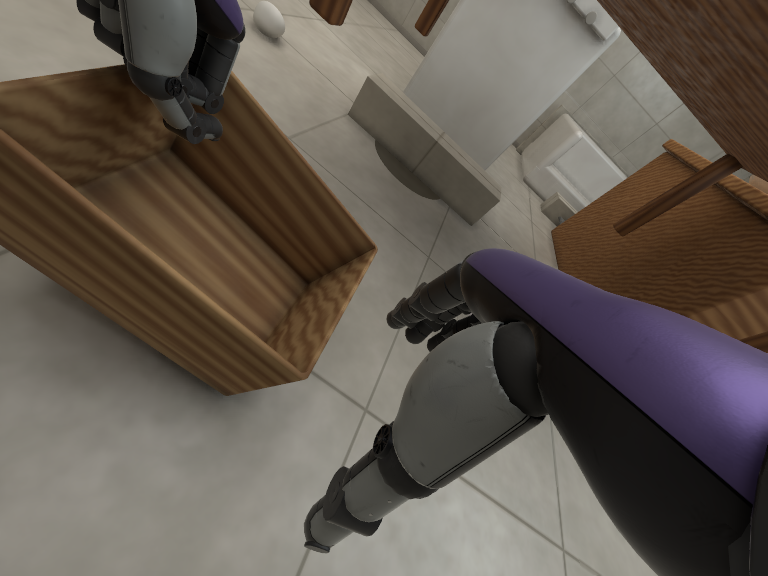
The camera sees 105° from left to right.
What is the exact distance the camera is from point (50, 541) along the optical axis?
318 mm

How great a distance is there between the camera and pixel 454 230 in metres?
1.273

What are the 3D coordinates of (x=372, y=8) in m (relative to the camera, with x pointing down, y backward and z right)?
(-2.611, -2.771, -0.107)

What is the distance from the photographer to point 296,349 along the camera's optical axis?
0.419m

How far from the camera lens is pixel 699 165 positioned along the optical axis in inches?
53.97

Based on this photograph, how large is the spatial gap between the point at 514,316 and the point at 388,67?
2.430 metres

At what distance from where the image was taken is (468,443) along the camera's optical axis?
12.5 cm

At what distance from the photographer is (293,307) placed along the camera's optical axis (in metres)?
0.594

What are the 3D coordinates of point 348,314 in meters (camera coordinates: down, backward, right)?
(0.063, -0.708, -0.085)

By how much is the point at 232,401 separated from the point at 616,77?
373.0 cm

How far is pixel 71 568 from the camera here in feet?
1.038

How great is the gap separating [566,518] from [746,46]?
1.064 metres

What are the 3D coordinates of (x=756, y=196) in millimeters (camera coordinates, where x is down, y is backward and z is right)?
(-327, -1060, 1331)

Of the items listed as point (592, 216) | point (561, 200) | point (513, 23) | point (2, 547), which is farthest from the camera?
point (561, 200)

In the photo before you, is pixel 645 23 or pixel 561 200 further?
pixel 561 200

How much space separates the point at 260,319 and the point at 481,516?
0.611 m

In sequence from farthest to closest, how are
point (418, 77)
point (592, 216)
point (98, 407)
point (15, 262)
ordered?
point (592, 216)
point (418, 77)
point (15, 262)
point (98, 407)

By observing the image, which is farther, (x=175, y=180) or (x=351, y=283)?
(x=175, y=180)

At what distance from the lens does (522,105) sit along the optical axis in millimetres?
1578

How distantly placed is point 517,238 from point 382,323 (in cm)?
125.0

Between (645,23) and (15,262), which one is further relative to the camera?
(645,23)

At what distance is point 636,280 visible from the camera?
1.277m

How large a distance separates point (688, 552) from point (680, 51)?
119.0cm
